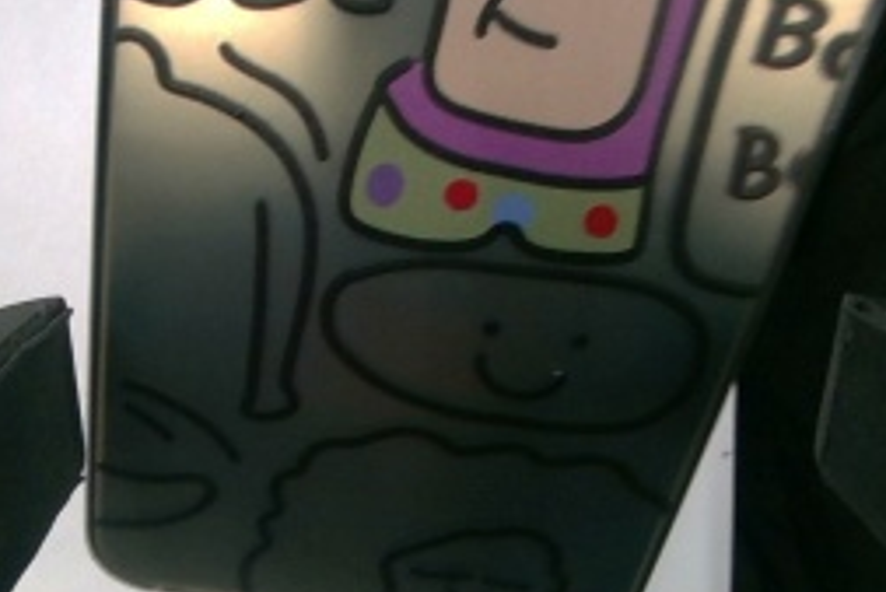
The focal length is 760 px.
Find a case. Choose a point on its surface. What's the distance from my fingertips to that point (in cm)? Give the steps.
Where the fingertips would meet: pixel (433, 327), depth: about 11.4 cm
Case: pixel (432, 260), depth: about 8.8 cm
Ahead = object depth - fingertip depth = 8.8 - 11.4 = -2.6 cm
Right of the fingertips: about -0.2 cm
Down from the fingertips: about -0.9 cm
Total distance = sqrt(ahead^2 + right^2 + down^2) = sqrt((-2.6)^2 + (-0.2)^2 + (-0.9)^2) = 2.8 cm
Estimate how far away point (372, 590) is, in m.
0.11
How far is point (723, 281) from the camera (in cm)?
8.7
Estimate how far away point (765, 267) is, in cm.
8.6
